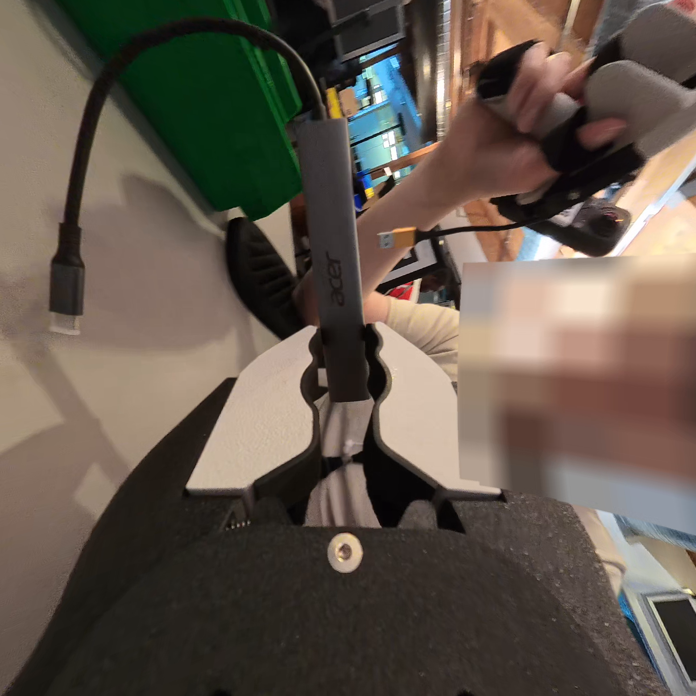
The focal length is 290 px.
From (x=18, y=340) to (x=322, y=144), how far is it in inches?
5.81

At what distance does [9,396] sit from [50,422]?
17 mm

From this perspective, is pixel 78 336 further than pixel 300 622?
Yes

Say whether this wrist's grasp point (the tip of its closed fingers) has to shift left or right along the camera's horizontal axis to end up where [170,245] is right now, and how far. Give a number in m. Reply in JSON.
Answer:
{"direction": "left", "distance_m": 0.137}

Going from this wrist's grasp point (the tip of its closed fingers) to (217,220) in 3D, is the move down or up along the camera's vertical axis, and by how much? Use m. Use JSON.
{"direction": "up", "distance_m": 0.128}

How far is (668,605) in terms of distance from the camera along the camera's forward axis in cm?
322.2

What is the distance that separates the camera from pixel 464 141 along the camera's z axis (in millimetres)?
249

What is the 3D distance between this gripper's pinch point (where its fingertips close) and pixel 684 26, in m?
0.244

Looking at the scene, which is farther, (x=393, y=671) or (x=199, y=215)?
(x=199, y=215)

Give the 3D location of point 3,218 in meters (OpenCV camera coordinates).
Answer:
(-0.151, -0.057, 0.128)

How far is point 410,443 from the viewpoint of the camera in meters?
0.073

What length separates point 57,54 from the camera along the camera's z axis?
0.177 meters

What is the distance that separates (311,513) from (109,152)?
389 mm

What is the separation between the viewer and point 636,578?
3.456 m

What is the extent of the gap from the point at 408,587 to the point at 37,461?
0.152 meters

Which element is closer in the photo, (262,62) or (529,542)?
(529,542)

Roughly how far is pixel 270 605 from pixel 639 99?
272 mm

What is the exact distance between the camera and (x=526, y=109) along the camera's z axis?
20.5 centimetres

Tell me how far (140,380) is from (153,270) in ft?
0.267

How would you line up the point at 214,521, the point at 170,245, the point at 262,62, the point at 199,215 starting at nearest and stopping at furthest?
the point at 214,521 → the point at 170,245 → the point at 199,215 → the point at 262,62

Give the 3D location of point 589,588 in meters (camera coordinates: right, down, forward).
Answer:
(0.040, 0.040, 0.049)

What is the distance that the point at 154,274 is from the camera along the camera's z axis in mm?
204

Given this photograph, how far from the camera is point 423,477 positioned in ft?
0.215

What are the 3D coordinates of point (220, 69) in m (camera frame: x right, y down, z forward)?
(-0.094, -0.205, 0.215)

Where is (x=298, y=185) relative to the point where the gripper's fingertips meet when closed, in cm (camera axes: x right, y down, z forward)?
(-4.8, -15.2, 14.3)

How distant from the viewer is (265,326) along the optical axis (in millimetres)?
352

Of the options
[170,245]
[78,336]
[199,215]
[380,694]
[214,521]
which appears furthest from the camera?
[199,215]
